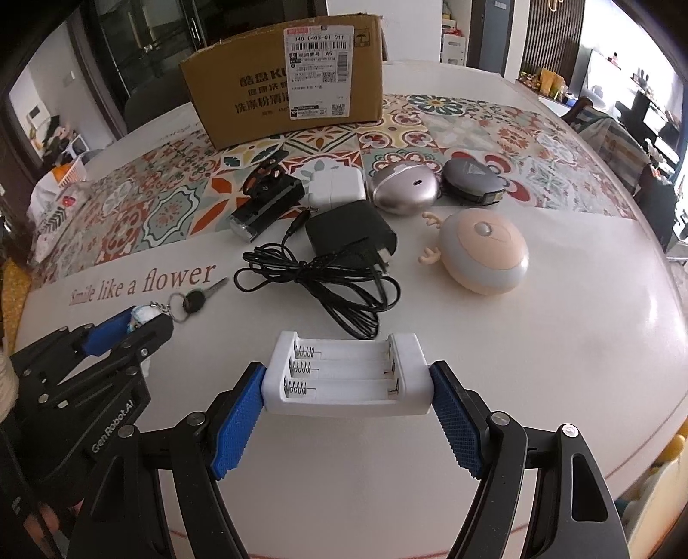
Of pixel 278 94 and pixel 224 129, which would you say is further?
pixel 224 129

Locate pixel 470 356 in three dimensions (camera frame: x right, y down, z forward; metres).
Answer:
(0.080, 0.040, 0.157)

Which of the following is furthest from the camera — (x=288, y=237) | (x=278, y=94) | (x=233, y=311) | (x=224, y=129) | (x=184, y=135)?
(x=184, y=135)

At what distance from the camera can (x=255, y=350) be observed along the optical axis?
0.172 m

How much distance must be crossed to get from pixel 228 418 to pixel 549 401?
0.193m

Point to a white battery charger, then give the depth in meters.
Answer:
(346, 379), 0.119 meters

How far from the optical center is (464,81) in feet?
1.313

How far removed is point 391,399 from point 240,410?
62 millimetres

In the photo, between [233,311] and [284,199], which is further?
[284,199]

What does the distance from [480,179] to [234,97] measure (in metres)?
0.292

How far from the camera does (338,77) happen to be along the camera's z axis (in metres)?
0.231

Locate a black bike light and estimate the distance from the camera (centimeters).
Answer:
[267,200], 20.6 centimeters

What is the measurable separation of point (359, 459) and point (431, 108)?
1.450 ft

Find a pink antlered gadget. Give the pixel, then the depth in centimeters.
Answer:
[486,252], 15.5 centimeters

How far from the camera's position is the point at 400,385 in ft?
0.345

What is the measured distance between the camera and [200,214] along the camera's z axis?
0.793 ft

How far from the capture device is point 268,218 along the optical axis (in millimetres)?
213

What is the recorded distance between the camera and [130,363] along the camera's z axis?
0.099 m

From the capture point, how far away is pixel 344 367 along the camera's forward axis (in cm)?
12.5

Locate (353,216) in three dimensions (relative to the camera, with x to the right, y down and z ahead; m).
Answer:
(0.004, -0.055, 0.180)

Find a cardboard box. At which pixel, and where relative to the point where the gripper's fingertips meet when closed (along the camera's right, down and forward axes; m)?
[284, 78], offset (-0.074, -0.289, 0.094)
